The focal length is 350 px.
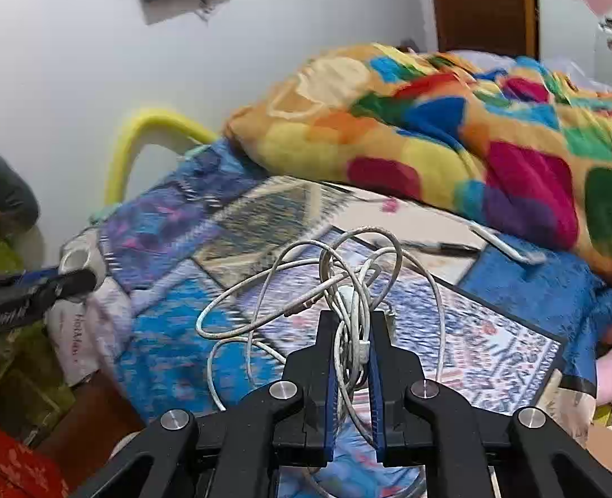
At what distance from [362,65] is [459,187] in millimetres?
465

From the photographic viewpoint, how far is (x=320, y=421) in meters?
0.074

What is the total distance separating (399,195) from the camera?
1.737 feet

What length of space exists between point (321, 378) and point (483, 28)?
2868 mm

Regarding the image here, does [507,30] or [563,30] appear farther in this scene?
[507,30]

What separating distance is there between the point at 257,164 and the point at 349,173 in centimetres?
33.2

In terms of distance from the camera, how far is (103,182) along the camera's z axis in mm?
1148

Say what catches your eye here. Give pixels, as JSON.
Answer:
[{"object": "tangled white cable", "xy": [322, 282]}, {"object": "roll", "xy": [78, 256]}]

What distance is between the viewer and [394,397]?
0.253 ft

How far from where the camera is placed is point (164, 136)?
4.147 ft

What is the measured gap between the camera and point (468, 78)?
2.518 feet

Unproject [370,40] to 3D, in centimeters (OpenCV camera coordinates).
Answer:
(39.3, -137.1, 195.7)

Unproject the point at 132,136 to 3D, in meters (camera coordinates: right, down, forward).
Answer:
(-0.660, -0.410, 1.134)

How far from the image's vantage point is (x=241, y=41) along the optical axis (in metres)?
1.353

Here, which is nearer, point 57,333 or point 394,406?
point 394,406

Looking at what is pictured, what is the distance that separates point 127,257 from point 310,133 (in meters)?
0.397

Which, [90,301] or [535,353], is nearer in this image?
[535,353]

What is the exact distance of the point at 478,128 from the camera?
465mm
